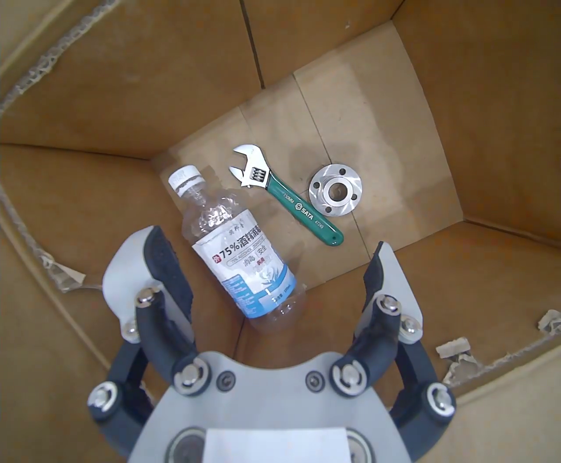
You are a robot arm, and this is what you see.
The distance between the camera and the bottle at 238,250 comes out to 193 mm.
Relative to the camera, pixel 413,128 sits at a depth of 210 mm.
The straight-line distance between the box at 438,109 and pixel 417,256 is 148 mm.
